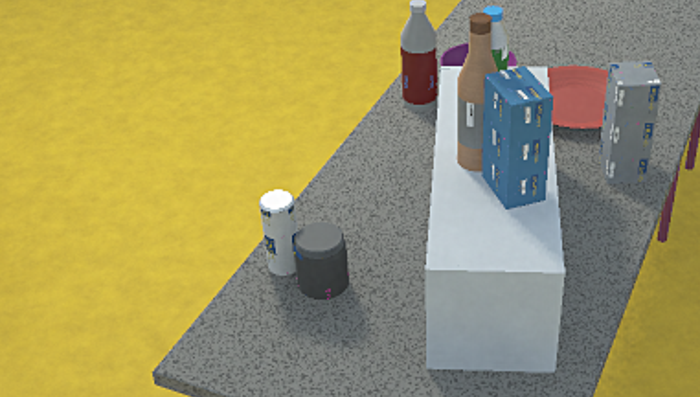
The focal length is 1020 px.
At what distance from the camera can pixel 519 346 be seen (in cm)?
137.9

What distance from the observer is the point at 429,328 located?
54.16 inches

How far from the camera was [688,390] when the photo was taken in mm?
2402

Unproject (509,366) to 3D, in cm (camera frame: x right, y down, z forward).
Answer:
(22.4, 23.5, 140.4)

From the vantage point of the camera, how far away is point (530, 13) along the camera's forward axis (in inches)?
89.02

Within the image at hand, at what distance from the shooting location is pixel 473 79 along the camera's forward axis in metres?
1.395

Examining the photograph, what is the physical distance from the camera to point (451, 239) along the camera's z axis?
1359 mm

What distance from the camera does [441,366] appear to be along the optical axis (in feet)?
4.654

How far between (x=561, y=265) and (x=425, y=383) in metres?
0.259

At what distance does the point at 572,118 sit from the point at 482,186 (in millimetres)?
529

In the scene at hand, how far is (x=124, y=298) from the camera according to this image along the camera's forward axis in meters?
2.795

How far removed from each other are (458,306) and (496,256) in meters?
0.085

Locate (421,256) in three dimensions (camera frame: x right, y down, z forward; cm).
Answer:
(11.6, 9.3, 162.0)

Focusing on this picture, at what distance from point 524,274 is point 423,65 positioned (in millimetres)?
701

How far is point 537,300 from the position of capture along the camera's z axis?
132.4 centimetres

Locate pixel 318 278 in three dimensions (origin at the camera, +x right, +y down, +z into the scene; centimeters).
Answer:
(-4.5, 11.9, 151.8)

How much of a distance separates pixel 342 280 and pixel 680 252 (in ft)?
5.175
